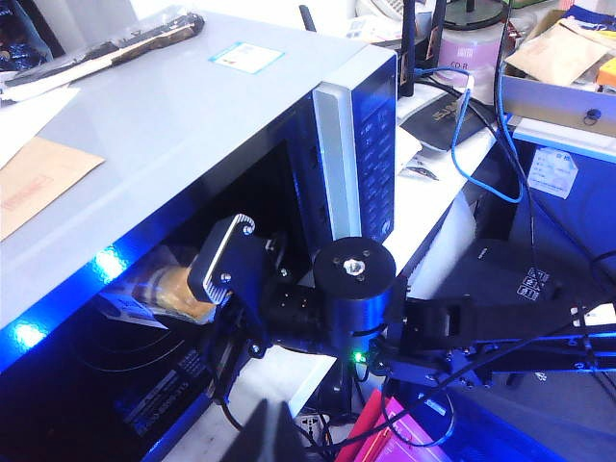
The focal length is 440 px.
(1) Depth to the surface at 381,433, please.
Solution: 61.3 centimeters, roughly.
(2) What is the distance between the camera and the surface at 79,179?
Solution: The camera is 31.5 centimeters from the surface at 79,179.
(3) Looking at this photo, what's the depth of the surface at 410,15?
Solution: The depth is 64.3 centimeters.
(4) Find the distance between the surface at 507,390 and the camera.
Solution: The surface at 507,390 sits about 67.8 centimeters away.
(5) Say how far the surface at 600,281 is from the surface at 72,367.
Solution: Looks like 83.0 centimeters.
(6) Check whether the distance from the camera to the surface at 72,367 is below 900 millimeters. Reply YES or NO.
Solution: YES
